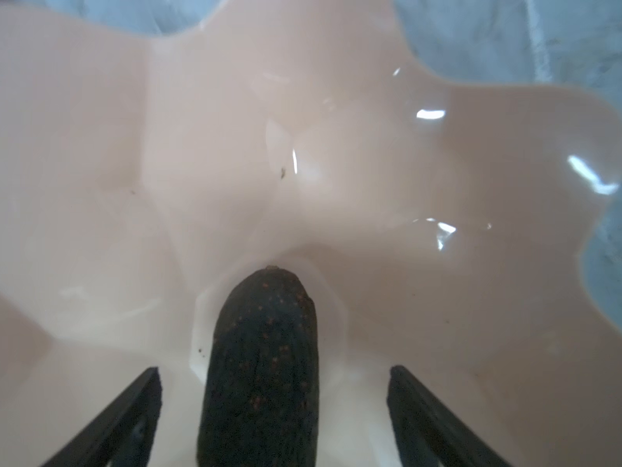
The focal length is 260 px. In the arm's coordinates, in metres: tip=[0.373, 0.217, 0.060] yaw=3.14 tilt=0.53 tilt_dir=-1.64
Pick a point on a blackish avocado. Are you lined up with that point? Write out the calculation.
Blackish avocado: at (263, 319)
Spot straight below the gripper: (273, 379)
Error right in the image: about -0.003 m
Error up in the image: about 0.021 m
Image right, in the arm's axes = (cos(yaw), sin(yaw)) = (cos(3.14), sin(3.14)) = (-1.000, 0.002)
Image up, in the arm's axes = (-sin(yaw), cos(yaw)) = (-0.002, -1.000)
Move = error right * image right + error up * image up = -0.003 * (-1.000, 0.002) + 0.021 * (-0.002, -1.000) = (0.003, -0.021) m
Goal = tip + move = (0.373, 0.217) + (0.003, -0.021) = (0.376, 0.196) m
Distance to move = sqrt(0.003^2 + (-0.021)^2) = 0.021 m
Lined up (within 0.02 m)? 0.021 >= 0.02, so no
